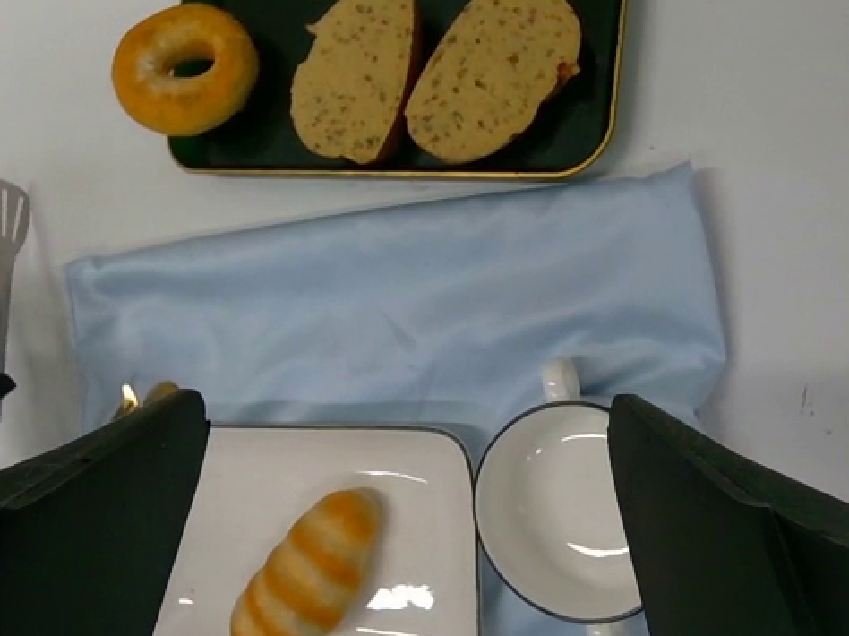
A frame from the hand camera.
Operator: Camera-frame coordinates of the orange doughnut (x right, y forward, z up), in mm?
Robot: (-156, 460, 188)
Operator: In mm, what is the displacement from the camera's optical center to the bread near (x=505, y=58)? Use the axes x right, y forward, z up.
Robot: (41, 389, 144)
